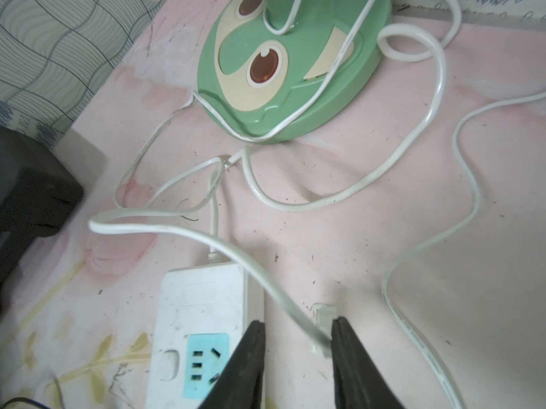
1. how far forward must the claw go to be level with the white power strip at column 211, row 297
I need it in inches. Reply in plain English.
The axial distance from the jaws to the white power strip at column 211, row 297 is 2.1 in.
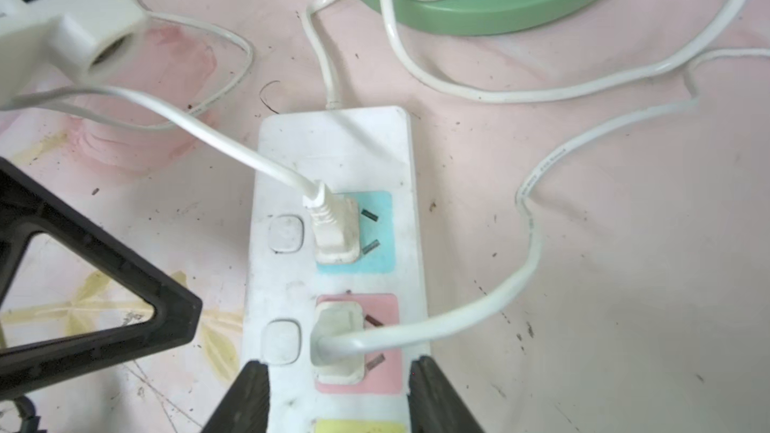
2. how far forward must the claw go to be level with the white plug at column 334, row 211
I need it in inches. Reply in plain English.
The axial distance from the jaws to the white plug at column 334, row 211 is 2.1 in.
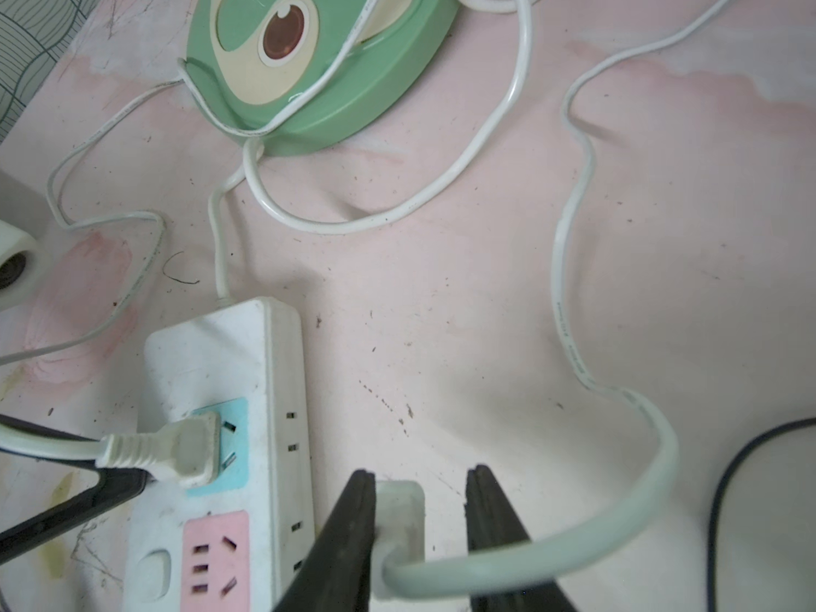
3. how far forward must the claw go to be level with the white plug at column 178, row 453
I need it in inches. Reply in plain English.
The axial distance from the jaws to the white plug at column 178, row 453 is 1.6 in.
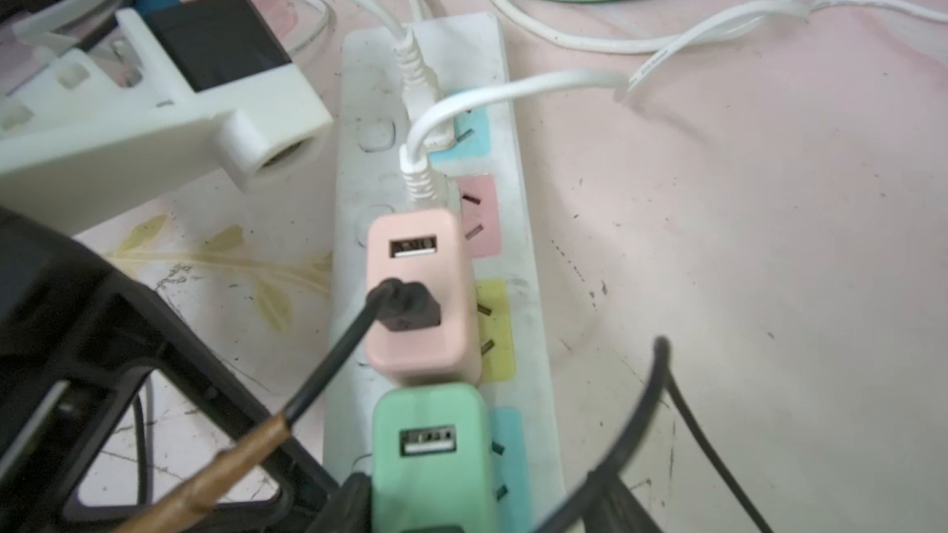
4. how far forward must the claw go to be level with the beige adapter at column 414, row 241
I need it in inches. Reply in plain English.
The axial distance from the jaws to the beige adapter at column 414, row 241 is 1.3 in.
